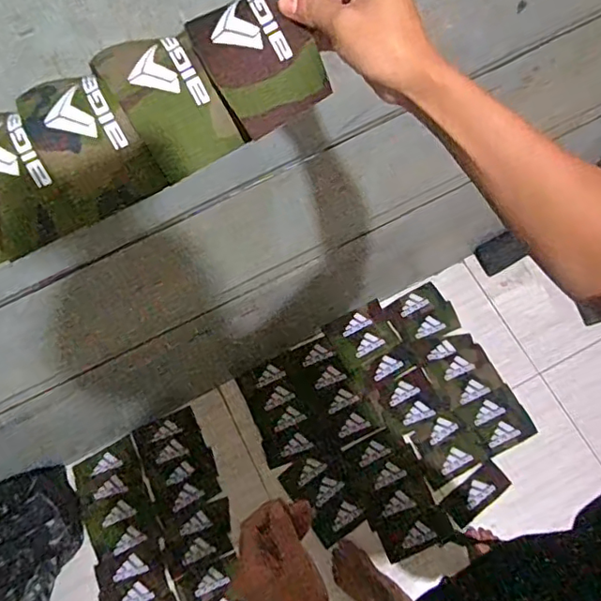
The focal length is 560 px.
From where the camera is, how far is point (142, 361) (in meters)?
1.507

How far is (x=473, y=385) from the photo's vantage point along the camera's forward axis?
152.2 cm

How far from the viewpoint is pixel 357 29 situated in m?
0.388

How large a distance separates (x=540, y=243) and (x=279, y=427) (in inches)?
47.28

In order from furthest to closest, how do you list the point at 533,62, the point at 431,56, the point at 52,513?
the point at 52,513, the point at 533,62, the point at 431,56

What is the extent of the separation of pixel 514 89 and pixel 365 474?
3.322 ft

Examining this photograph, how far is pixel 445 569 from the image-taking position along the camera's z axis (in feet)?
4.567

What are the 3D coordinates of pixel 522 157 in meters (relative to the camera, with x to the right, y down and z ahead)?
(0.160, -0.104, 0.397)

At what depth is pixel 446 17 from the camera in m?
0.672

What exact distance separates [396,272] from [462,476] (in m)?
0.579

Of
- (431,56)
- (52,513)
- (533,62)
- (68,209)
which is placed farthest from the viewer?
(52,513)

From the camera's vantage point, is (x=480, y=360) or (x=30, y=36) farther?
(x=480, y=360)

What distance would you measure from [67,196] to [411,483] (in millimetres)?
1273

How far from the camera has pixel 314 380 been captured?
1.541 meters

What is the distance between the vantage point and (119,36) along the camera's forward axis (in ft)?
1.622

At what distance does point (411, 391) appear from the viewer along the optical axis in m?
1.529

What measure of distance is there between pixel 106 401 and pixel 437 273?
0.967 metres

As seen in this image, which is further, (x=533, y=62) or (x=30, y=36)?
(x=533, y=62)

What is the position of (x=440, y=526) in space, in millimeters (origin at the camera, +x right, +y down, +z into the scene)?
(361, 583, 1433)

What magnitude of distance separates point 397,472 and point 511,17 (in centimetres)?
112.3

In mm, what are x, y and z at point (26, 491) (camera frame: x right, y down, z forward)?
(-684, 478, 1414)

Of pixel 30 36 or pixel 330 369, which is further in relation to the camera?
pixel 330 369

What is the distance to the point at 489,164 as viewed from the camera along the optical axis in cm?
40.7
